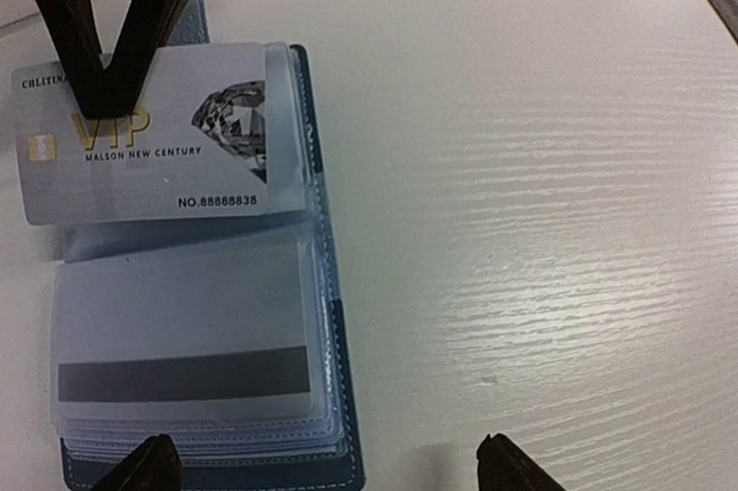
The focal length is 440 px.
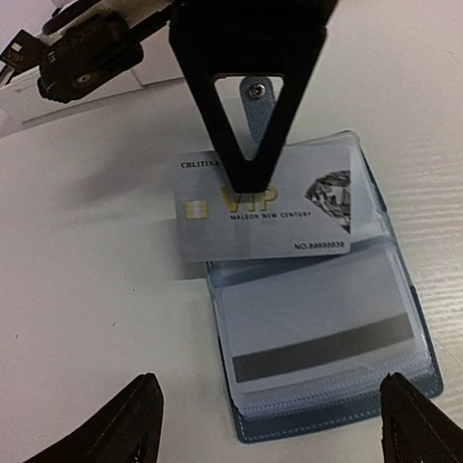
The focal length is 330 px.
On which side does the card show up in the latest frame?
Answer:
Right.
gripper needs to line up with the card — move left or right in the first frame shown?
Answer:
Left.
